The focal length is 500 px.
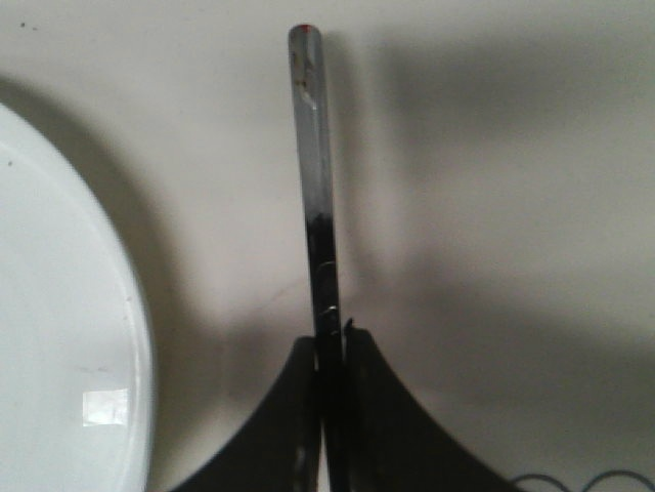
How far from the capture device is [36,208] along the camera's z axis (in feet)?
0.49

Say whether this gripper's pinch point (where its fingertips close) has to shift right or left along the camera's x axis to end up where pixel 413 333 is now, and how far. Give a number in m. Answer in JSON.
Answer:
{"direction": "right", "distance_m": 0.022}

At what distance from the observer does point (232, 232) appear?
147mm

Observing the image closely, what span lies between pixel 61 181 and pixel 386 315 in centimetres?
9.9

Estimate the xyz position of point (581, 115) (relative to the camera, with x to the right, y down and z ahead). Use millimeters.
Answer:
(71, -33, 141)

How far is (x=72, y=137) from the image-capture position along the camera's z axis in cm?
15.3

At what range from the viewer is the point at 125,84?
15.3cm

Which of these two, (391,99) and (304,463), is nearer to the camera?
(304,463)

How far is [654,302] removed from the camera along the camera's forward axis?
0.448 feet

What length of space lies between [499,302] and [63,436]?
13.1cm

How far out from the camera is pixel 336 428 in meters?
0.10

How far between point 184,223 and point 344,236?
47 millimetres

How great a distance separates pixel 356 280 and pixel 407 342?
0.02 m

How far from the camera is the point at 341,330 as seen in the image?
14.2 centimetres

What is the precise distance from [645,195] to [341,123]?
0.09 m

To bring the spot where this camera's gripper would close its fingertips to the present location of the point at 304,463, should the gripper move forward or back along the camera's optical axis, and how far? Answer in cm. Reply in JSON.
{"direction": "back", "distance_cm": 4.8}

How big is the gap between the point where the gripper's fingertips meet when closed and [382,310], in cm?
3.1

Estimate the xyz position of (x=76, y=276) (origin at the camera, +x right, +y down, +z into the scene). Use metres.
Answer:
(-0.072, 0.012, 0.148)

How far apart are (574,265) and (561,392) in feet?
0.11

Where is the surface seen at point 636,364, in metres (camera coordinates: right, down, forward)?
(0.083, 0.035, 0.136)

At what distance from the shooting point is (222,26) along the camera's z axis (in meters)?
0.15

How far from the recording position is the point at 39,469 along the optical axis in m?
0.15

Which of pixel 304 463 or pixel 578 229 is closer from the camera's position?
pixel 304 463

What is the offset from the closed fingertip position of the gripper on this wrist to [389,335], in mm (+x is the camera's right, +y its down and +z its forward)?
(15, -3, 26)

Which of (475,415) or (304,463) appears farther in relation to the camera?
(475,415)
